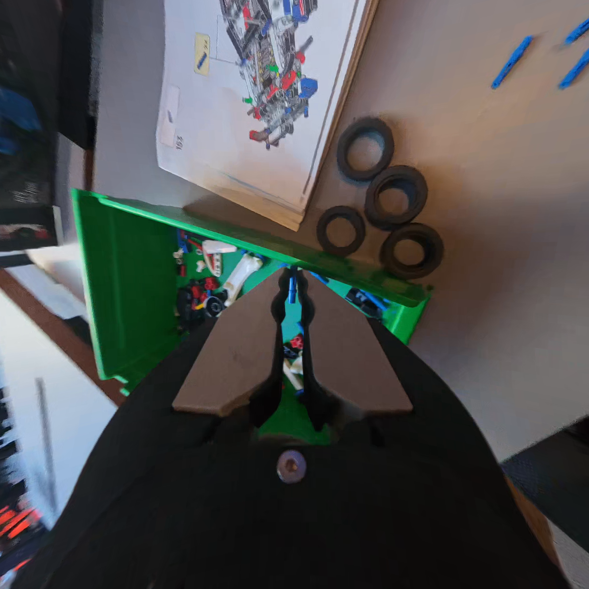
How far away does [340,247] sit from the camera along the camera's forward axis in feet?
0.735

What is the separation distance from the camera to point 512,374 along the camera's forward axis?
0.206m

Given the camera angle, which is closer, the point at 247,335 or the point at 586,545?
the point at 247,335

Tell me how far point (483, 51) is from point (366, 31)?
3.07 inches

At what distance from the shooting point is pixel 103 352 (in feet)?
0.885

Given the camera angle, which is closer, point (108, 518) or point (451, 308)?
point (108, 518)

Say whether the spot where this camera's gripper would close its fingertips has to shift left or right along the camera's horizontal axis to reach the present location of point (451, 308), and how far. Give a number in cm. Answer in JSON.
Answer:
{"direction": "right", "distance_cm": 13.5}

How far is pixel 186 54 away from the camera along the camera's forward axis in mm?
231

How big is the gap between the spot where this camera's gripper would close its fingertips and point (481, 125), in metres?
0.165

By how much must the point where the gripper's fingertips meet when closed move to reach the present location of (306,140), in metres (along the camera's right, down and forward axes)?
(0.010, -0.111, 0.051)

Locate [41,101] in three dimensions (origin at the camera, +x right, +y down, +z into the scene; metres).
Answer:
(-0.320, -0.244, 0.312)

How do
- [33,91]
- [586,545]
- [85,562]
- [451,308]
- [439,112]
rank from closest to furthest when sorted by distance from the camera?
[85,562]
[439,112]
[451,308]
[586,545]
[33,91]

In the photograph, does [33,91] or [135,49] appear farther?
[33,91]

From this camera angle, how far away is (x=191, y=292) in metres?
0.320

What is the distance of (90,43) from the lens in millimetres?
279

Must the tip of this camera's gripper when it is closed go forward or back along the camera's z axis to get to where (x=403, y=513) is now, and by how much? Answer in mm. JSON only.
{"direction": "back", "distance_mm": 109}

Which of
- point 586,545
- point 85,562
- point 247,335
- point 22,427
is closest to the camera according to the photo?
point 85,562

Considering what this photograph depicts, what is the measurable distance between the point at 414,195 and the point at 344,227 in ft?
0.209

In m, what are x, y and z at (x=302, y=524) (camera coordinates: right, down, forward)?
(0.001, 0.040, 0.043)

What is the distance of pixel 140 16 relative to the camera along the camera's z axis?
0.802ft

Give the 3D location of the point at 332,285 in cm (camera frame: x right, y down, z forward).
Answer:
(3.8, -0.9, 24.5)

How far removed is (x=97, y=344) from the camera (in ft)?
0.866

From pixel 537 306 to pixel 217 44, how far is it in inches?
13.22

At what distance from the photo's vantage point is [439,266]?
0.205 m

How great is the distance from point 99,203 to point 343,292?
237 millimetres

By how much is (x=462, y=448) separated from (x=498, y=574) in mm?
22

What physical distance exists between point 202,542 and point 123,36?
0.413 m
